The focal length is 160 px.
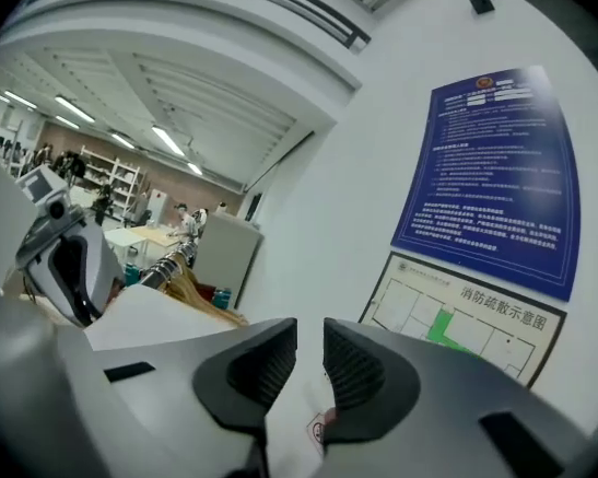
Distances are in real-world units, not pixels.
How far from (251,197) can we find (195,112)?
3.769m

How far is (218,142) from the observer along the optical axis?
2457 mm

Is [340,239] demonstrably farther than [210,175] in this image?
No

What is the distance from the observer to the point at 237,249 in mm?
1249

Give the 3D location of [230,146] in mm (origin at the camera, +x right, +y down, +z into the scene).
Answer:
(-1175, -1560, 2469)

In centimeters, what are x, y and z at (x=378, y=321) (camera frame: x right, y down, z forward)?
(14.6, 15.2, 26.7)

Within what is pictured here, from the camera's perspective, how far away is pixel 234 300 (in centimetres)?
132.1

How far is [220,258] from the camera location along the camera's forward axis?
1.213m

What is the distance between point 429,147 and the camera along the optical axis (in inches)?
10.60

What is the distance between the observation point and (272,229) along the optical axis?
1.160 m

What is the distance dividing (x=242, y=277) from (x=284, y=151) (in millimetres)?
1343

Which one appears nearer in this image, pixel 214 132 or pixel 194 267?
pixel 194 267

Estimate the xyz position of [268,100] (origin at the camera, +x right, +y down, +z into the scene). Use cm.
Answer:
(-20.0, -86.1, 84.0)

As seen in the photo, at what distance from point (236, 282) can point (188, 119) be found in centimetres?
244.1

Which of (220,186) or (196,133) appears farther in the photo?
(220,186)

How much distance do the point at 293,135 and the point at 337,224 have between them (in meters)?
1.358

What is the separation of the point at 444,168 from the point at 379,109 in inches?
17.03

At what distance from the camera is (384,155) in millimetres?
397

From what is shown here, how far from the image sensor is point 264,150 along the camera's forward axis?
7.386 ft

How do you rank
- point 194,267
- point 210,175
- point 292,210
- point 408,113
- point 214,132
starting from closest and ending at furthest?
point 408,113
point 292,210
point 194,267
point 214,132
point 210,175

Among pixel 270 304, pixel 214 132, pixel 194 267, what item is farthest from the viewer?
pixel 214 132

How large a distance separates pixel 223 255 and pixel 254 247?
0.245m

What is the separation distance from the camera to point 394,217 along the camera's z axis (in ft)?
1.028
